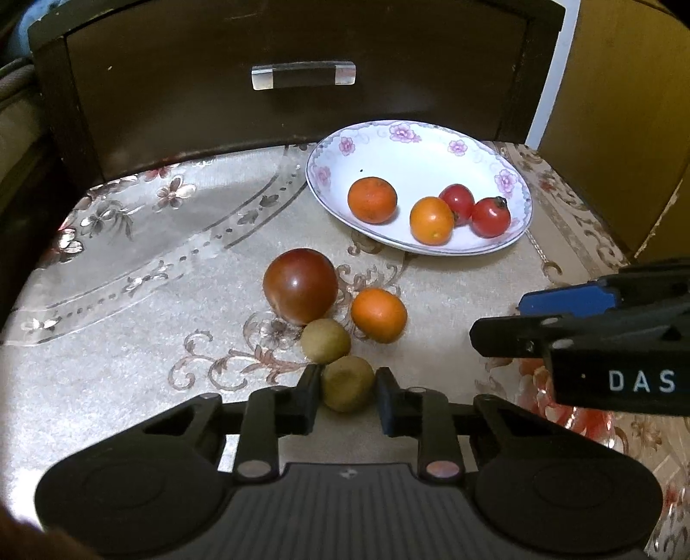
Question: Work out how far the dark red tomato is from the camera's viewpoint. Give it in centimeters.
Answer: It's roughly 16.7 centimeters from the lens.

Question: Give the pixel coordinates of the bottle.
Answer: No bottle in view, so I can't say.

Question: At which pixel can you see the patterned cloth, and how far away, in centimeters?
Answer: (130, 345), 17.0 centimeters

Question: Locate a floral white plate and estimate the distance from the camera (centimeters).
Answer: (328, 172), 24.9 centimeters

